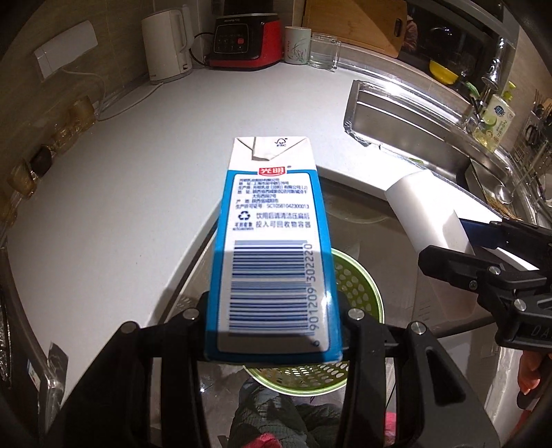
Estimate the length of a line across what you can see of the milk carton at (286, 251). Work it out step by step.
Actual span ≈ 3.9 cm
Edge pixels: (213, 251), (331, 251)
Apparent span = 331 − 213 = 118 px
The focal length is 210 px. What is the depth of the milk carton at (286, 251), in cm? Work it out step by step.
Depth = focal length × actual span / apparent span = 210 × 3.9 / 118 = 6.9 cm
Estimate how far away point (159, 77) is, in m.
0.468
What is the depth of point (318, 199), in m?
0.080
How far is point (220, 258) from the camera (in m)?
0.067
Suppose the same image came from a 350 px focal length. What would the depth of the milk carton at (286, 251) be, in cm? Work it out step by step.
Depth = focal length × actual span / apparent span = 350 × 3.9 / 118 = 11.6 cm
